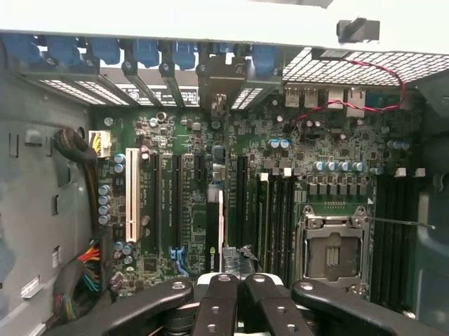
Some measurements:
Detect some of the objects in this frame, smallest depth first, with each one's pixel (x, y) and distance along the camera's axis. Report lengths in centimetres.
blue plastic latch: [63, 49]; 13.6 cm
blue plastic latch: [145, 52]; 13.7 cm
blue plastic latch: [24, 47]; 13.7 cm
blue plastic latch: [107, 50]; 13.8 cm
blue plastic latch: [183, 52]; 13.9 cm
blue plastic latch: [264, 57]; 14.3 cm
blue plastic latch: [222, 47]; 14.6 cm
black cable bundle: [66, 141]; 19.4 cm
white PCI slot: [132, 231]; 25.1 cm
blue silver capacitor: [118, 168]; 25.1 cm
blue silver capacitor: [119, 158]; 25.1 cm
blue silver capacitor: [103, 190]; 25.2 cm
blue silver capacitor: [104, 199]; 25.2 cm
blue silver capacitor: [103, 209]; 25.3 cm
blue silver capacitor: [103, 220]; 25.3 cm
blue silver capacitor: [127, 249]; 25.6 cm
blue silver capacitor: [118, 246]; 25.6 cm
black memory slot: [177, 160]; 25.6 cm
black memory slot: [155, 190]; 26.0 cm
black memory slot: [242, 161]; 26.2 cm

